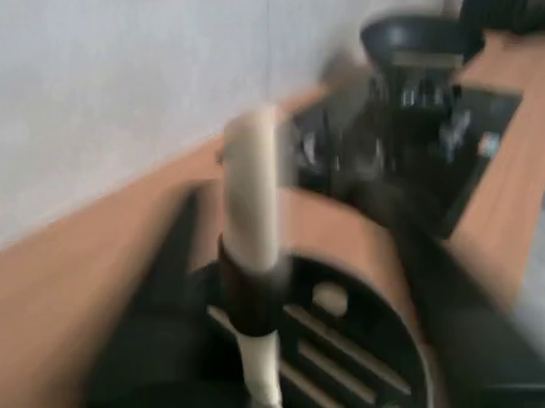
Tell which is farther away: the spot at pixel <413, 403> or the spot at pixel <313, 114>.
=> The spot at pixel <313, 114>.
which one closer to camera, the spot at pixel <91, 129> or the spot at pixel <14, 342>?
=> The spot at pixel <14, 342>.
Is the spot at pixel <363, 296> set back farther from the camera than the spot at pixel <36, 89>? Answer yes or no.
=> No.
How far off is the spot at pixel <14, 342> from the spot at pixel <36, 89>? A rough figure will do. Spell it out.
=> Thirty-one centimetres.
How far into the scene is the spot at pixel <528, 74>, counting from the camera? A rough figure will do. Spell it out.
=> One hundred five centimetres.
